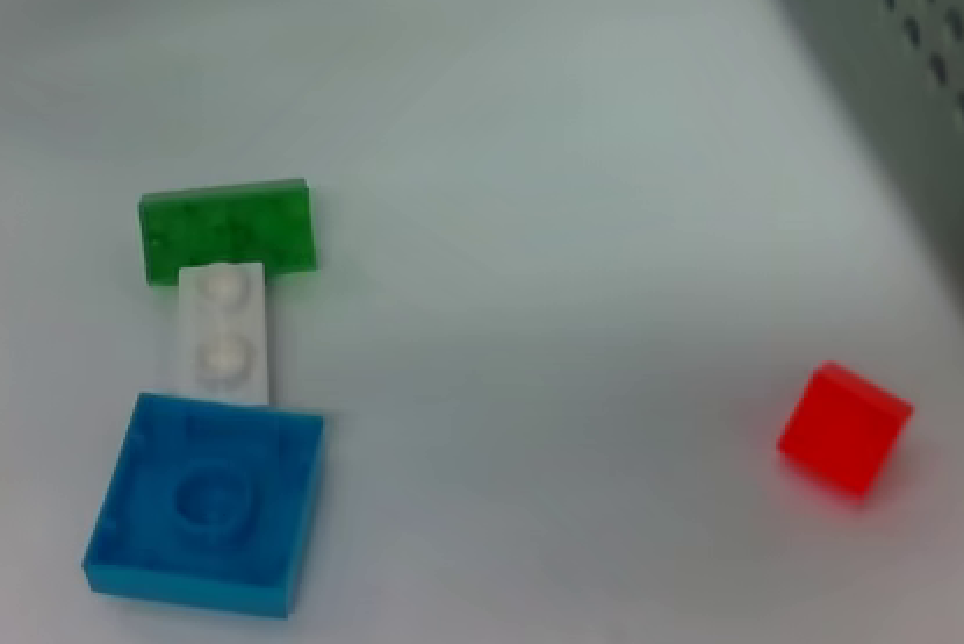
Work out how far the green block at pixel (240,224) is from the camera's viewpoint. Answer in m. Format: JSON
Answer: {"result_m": 0.261}
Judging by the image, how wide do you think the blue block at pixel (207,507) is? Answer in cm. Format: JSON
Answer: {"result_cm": 3.2}
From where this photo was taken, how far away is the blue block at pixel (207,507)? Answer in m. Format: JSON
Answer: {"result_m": 0.221}
